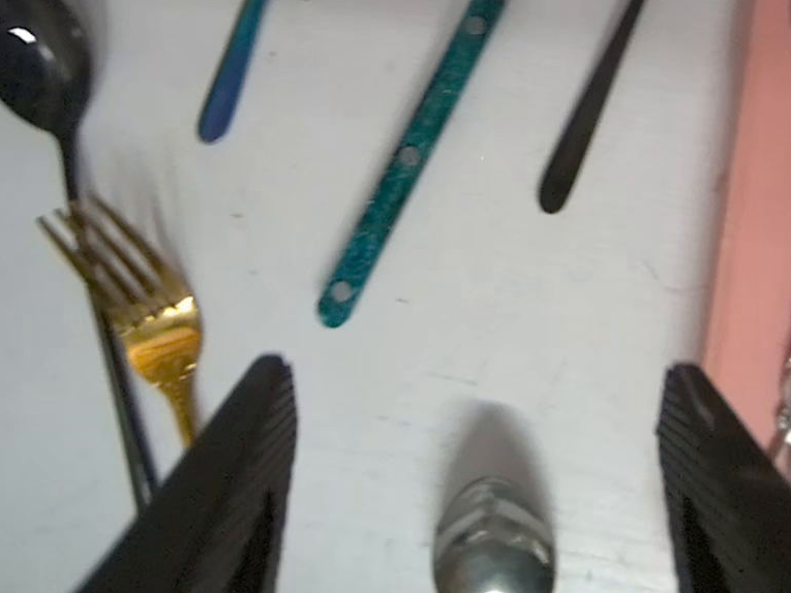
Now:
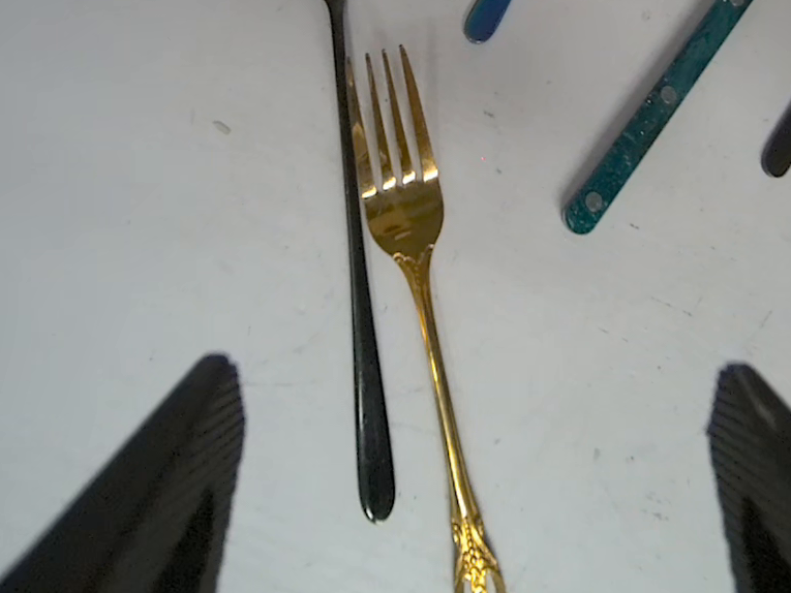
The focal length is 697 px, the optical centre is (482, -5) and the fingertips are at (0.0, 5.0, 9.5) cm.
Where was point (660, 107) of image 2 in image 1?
[402, 173]
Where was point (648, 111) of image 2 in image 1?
[390, 179]
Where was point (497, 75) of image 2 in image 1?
[240, 172]
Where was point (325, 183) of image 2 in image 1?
[85, 324]
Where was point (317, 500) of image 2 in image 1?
out of view
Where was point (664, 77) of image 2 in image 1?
[405, 137]
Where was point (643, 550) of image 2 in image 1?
out of view
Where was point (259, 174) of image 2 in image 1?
[27, 325]
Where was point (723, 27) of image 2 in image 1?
[464, 64]
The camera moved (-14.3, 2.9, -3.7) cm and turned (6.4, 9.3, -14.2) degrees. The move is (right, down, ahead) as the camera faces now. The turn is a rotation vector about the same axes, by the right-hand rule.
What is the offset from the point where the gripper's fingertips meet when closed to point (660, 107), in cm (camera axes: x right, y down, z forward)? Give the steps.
Same point in image 1: (402, 173)
Lens distortion: small
Corrected for the turn = (402, 173) rotated by (-6.4, -9.3, 14.2) degrees = (225, 225)
Disparity in x = 225 - 660 = -435 px
Pixels from centre = 225 - 482 = -257 px
Depth = (focal length * move right - pixels from centre * move ahead) / disparity = (697 * (-14.3) - (-257) * (-3.7)) / (-435) = (-9967.1 - 950.9) / (-435) = -10918 / (-435) = 25.1 cm
Right of the camera: about 6.4 cm
Down from the camera: about 3.8 cm
From the fingertips = (right, down, depth) - fingertips = (6.4, 3.8, 25.1) - (0.0, 5.0, 9.5) = (6.4, -1.2, 15.6) cm
Between the fingers? no
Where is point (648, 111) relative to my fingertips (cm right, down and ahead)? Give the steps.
Same point in image 1: (390, 179)
Lens distortion: small
Corrected for the turn = (390, 179) rotated by (-6.4, -9.3, 14.2) degrees = (210, 229)
Disparity in x = 210 - 648 = -438 px
Pixels from centre = 210 - 482 = -272 px
Depth = (focal length * move right - pixels from centre * move ahead) / disparity = (697 * (-14.3) - (-272) * (-3.7)) / (-438) = (-9967.1 - 1006.4) / (-438) = -10973.5 / (-438) = 25.1 cm
Right of the camera: about 6.0 cm
Down from the camera: about 3.9 cm
From the fingertips = (right, down, depth) - fingertips = (6.0, 3.9, 25.1) - (0.0, 5.0, 9.5) = (6.0, -1.1, 15.6) cm
Between the fingers? no
